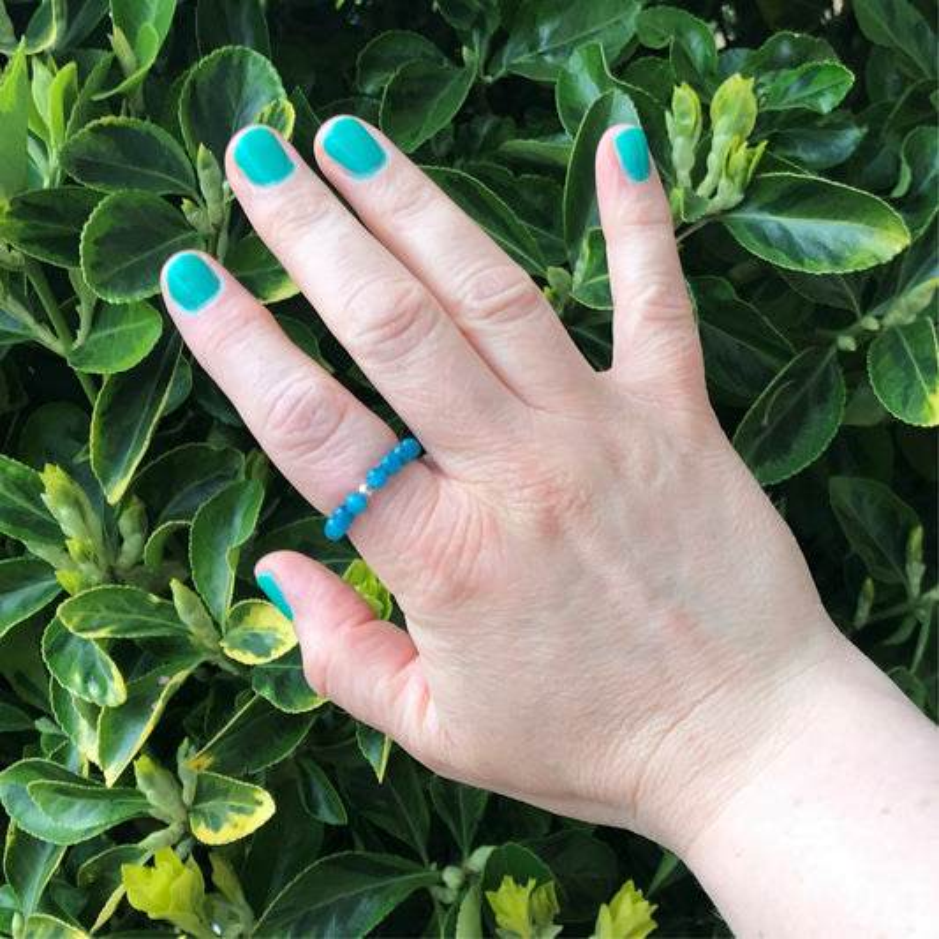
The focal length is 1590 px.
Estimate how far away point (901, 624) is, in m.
0.499
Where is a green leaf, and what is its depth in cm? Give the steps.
Location: (816, 224)
Edge pixels: (723, 215), (908, 238)
Size in pixels = sqrt((908 - 723)^2 + (238 - 215)^2) = 186 px
Actual size: about 4.8 cm
Distance = focal length * actual size / size in pixels = 1590 * 4.8 / 186 = 41.0 cm
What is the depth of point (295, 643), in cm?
39.4
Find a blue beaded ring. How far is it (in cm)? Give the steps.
Location: (370, 487)
Edge pixels: (326, 536), (413, 437)
Size in pixels = sqrt((413 - 326)^2 + (536 - 437)^2) = 132 px
Actual size: about 3.0 cm
Distance = focal length * actual size / size in pixels = 1590 * 3.0 / 132 = 36.1 cm
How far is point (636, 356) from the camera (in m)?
0.397
